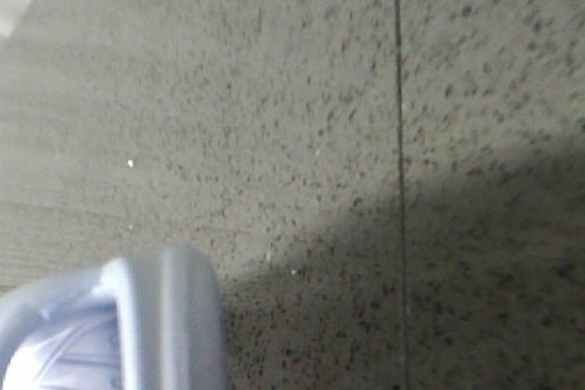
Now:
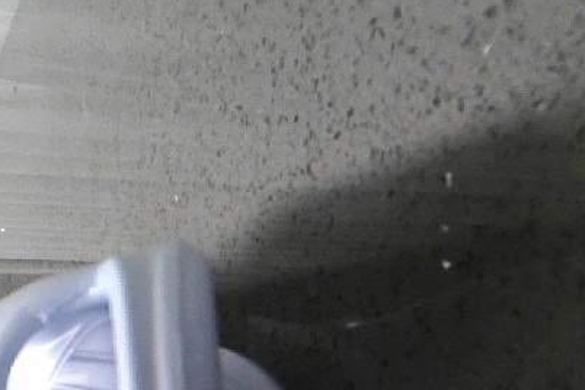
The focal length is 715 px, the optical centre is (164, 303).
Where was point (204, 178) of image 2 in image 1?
[151, 212]
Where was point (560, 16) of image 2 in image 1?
[350, 137]
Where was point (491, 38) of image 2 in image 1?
[319, 143]
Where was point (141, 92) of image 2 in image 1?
[106, 144]
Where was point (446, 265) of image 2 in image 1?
[293, 270]
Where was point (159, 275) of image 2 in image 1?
moved
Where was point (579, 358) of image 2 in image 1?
[350, 318]
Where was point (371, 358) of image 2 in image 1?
[252, 329]
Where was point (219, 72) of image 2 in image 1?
[165, 138]
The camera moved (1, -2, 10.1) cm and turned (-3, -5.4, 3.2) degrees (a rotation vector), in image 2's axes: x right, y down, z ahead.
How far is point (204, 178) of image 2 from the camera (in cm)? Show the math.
Match in image 1: (151, 212)
Lens distortion: small
With the camera's turn undone = (151, 212) rotated by (3, 5.4, -3.2) degrees = (212, 172)
Disparity in x = 212 - 204 = 8 px, too small to triangulate
Depth ≈ 26.9 cm
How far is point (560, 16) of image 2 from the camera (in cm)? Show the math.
Match in image 1: (350, 137)
Lens distortion: small
With the camera's turn undone = (350, 137) rotated by (3, 5.4, -3.2) degrees = (416, 79)
Disparity in x = 416 - 560 = -144 px
Pixels from centre = 416 - 164 = 252 px
Depth = (focal length * move right - pixels from centre * move ahead) / disparity = (715 * 1 - 252 * 10.1) / (-144) = (715 - 2545.2) / (-144) = -1830.2 / (-144) = 12.7 cm
